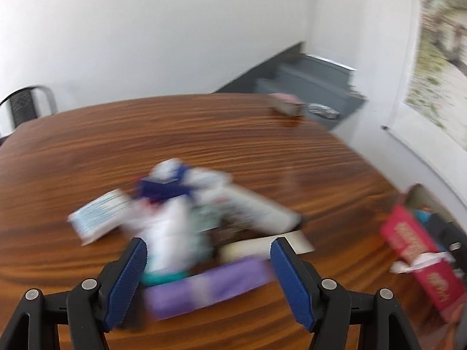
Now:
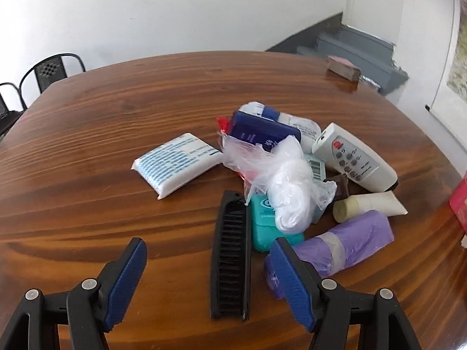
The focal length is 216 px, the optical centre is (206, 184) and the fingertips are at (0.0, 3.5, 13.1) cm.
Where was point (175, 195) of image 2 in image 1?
[100, 241]
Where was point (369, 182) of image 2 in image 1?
[260, 227]
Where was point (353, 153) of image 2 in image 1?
[238, 205]
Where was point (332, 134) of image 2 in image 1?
[219, 191]
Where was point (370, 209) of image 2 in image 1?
[249, 253]
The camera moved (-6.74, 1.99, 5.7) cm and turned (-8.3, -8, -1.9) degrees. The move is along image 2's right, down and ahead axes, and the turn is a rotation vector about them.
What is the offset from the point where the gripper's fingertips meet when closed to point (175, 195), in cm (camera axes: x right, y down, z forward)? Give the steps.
Same point in image 1: (100, 241)
Lens distortion: too large to triangulate
Estimated depth ~ 19.5 cm
Right of the camera = (x - centre x) * depth / focal length = (175 - 206) * 19.5 / 216 = -2.8 cm
Down from the camera = (y - centre y) * depth / focal length = (195 - 184) * 19.5 / 216 = 1.0 cm
From the fingertips = (right, down, depth) - fingertips = (-2.8, 1.0, 19.5) - (0.0, 3.5, 13.1) = (-2.8, -2.5, 6.4) cm
Between the fingers? no
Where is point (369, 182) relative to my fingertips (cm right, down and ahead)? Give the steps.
Same point in image 1: (260, 227)
Lens distortion: too large to triangulate
Estimated depth ~ 17.7 cm
Right of the camera ~ 16.9 cm
Down from the camera ~ -0.3 cm
From the fingertips = (right, down, depth) - fingertips = (16.9, -0.3, 17.7) - (0.0, 3.5, 13.1) = (16.9, -3.8, 4.6) cm
Between the fingers? no
